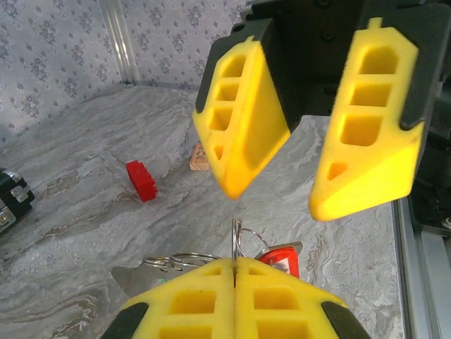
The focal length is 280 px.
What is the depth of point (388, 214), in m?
0.349
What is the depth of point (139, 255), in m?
0.322
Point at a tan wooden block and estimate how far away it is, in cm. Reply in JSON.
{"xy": [199, 162], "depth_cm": 44.1}
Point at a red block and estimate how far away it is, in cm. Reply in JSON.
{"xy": [141, 179], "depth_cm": 38.7}
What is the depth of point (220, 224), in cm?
35.2
